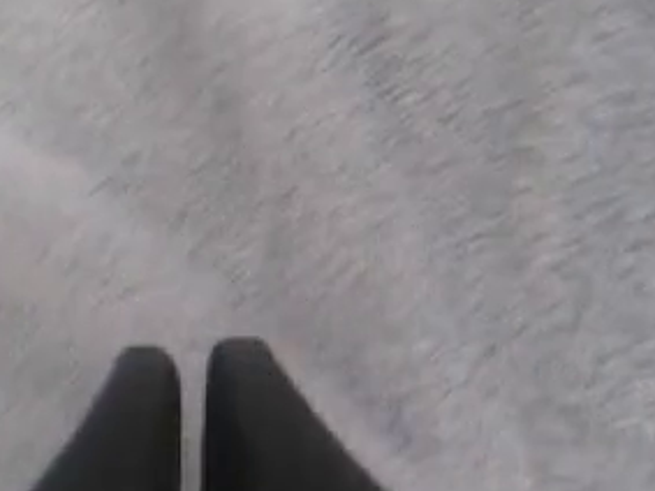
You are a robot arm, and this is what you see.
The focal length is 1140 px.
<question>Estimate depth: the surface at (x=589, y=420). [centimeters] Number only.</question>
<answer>20</answer>
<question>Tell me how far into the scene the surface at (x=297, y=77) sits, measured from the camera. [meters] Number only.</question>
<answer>0.21</answer>
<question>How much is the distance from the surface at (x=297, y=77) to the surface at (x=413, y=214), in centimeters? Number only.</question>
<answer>3</answer>
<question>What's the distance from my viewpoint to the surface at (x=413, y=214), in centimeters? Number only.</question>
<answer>20</answer>
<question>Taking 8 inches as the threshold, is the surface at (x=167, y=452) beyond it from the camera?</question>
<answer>no</answer>
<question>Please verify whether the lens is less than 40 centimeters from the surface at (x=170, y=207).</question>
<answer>yes</answer>
